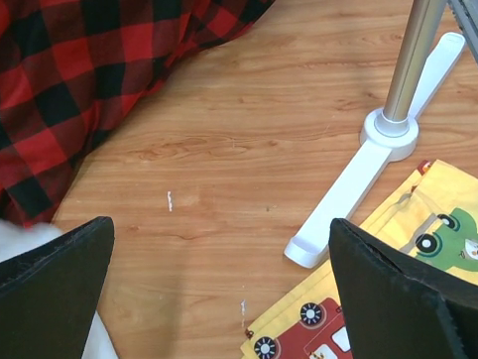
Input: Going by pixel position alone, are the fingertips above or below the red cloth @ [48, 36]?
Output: Below
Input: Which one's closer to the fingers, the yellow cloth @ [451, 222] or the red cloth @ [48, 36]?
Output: The yellow cloth
